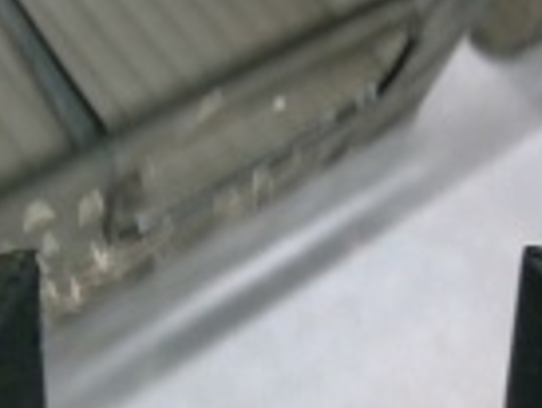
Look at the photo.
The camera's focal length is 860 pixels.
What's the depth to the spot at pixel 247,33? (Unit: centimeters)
26.0 centimeters
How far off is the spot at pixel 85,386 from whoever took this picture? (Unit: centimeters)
19.7 centimeters
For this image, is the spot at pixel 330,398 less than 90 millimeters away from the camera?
No
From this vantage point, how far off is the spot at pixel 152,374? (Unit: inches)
8.0 inches
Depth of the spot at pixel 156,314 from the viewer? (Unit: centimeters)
21.0 centimeters
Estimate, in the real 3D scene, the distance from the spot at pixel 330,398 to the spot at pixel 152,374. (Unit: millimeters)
44 millimeters
